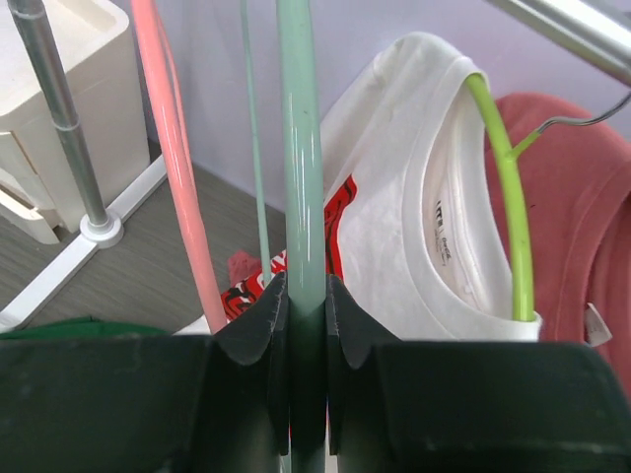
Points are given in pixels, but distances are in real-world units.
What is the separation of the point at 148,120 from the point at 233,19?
0.258 metres

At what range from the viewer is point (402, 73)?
34.1 centimetres

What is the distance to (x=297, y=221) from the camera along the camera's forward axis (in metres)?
0.109

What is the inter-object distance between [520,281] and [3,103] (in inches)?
18.87

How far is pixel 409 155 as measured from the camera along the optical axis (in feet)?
0.996

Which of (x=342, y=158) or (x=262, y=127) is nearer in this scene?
(x=342, y=158)

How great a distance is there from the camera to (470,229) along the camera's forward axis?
25.4 cm

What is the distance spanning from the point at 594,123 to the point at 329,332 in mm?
304

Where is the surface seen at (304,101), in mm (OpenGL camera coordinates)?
(-4, 38, -108)

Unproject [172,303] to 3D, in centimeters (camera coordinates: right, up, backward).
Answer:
(-21.9, -10.1, -58.2)

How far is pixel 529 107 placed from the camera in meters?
0.343

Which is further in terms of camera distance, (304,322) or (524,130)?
(524,130)

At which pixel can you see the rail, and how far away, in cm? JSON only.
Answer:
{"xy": [562, 24], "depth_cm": 15.3}

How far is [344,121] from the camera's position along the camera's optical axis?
1.492 ft

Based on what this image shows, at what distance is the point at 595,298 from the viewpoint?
0.267m

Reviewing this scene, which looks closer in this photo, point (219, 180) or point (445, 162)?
point (445, 162)

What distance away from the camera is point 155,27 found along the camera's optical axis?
0.189 m
